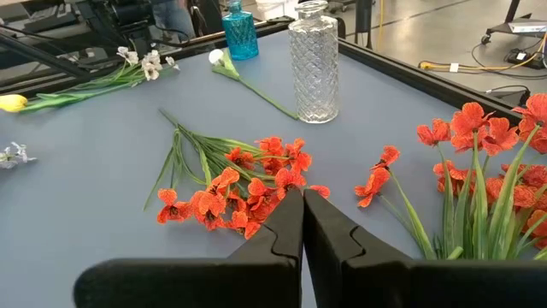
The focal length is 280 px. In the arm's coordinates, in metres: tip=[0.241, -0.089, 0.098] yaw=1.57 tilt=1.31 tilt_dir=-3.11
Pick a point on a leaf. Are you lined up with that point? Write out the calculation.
Leaf: pixel (167, 158)
Going straight down, the gripper lands: below the picture
Offset right in the picture ≈ -0.152 m
Offset up in the picture ≈ 0.179 m
Picture right, in the arm's axes = (cos(yaw), sin(yaw)) = (cos(1.57), sin(1.57)) = (0.001, 1.000)
Picture up, in the arm's axes = (-sin(yaw), cos(yaw)) = (-1.000, 0.001)
Move = offset right × picture right + offset up × picture up = -0.152 × (0.001, 1.000) + 0.179 × (-1.000, 0.001) = (-0.179, -0.152) m
New position = tip + move = (0.241, -0.089) + (-0.179, -0.152) = (0.062, -0.241) m
Length of the move = √((-0.179)² + (-0.152)²) = 0.235 m
Lined up (within 0.02 m)? 0.235 ≥ 0.02, so no
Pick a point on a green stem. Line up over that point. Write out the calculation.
Green stem: pixel (261, 94)
Going straight down, the gripper lands: below the picture
Offset right in the picture ≈ -0.047 m
Offset up in the picture ≈ 0.316 m
Picture right, in the arm's axes = (cos(yaw), sin(yaw)) = (cos(1.57), sin(1.57)) = (0.001, 1.000)
Picture up, in the arm's axes = (-sin(yaw), cos(yaw)) = (-1.000, 0.001)
Move = offset right × picture right + offset up × picture up = -0.047 × (0.001, 1.000) + 0.316 × (-1.000, 0.001) = (-0.316, -0.047) m
New position = tip + move = (0.241, -0.089) + (-0.316, -0.047) = (-0.075, -0.136) m
Length of the move = √((-0.316)² + (-0.047)²) = 0.319 m
Lined up before moving (within 0.02 m)? 0.319 ≥ 0.02, so no
